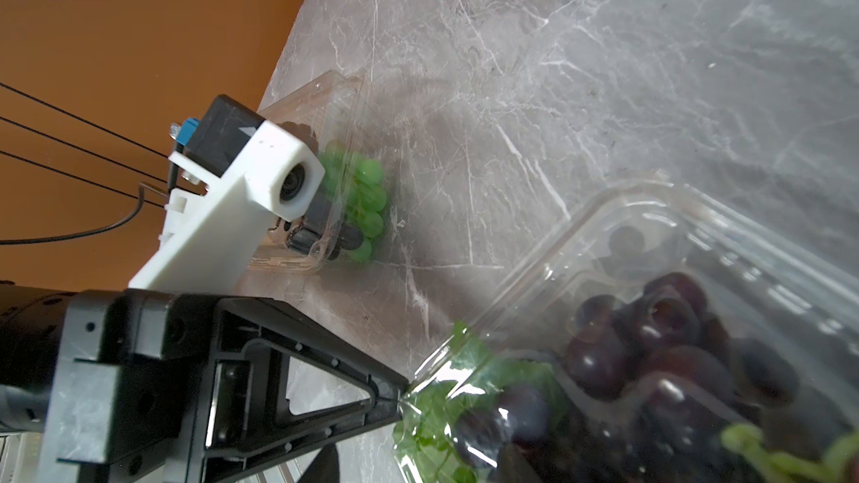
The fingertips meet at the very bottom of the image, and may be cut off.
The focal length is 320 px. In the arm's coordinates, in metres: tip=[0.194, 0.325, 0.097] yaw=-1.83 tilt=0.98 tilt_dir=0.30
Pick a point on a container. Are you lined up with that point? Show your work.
Container: at (616, 219)
Going straight down, the gripper lands at: (466, 450)
Error right in the picture ≈ 0.053 m
Error up in the picture ≈ 0.093 m
Picture right, in the arm's axes = (cos(yaw), sin(yaw)) = (cos(-1.83), sin(-1.83)) = (-0.256, -0.967)
Picture up, in the arm's axes = (-sin(yaw), cos(yaw)) = (0.967, -0.256)
Move = error right · picture right + error up · picture up = 0.053 · (-0.256, -0.967) + 0.093 · (0.967, -0.256) = (0.076, -0.075) m
Target = tip + move = (0.194, 0.325) + (0.076, -0.075) = (0.270, 0.250) m
Length of the move = √(0.076² + (-0.075)²) = 0.107 m
Lined up (within 0.02 m)? 0.107 ≥ 0.02, so no
